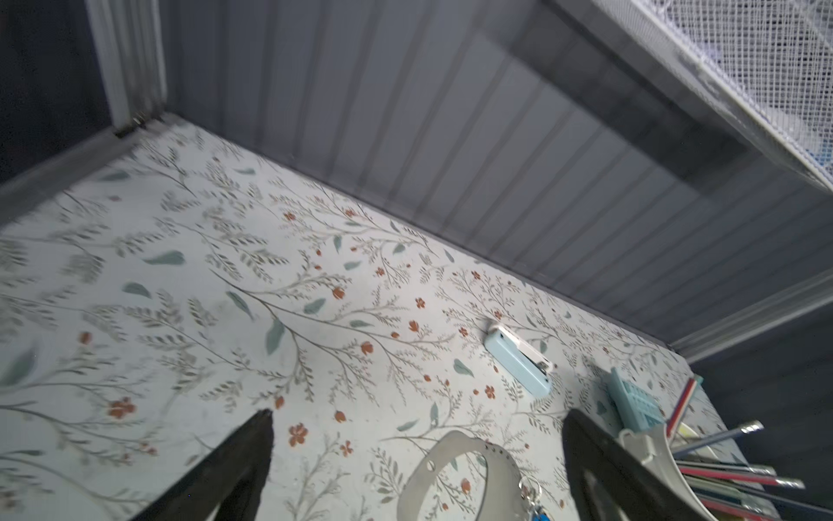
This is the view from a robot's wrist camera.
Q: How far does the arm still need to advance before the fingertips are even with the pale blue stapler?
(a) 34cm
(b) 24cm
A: (b) 24cm
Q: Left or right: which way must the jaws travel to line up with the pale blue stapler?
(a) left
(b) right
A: (b) right
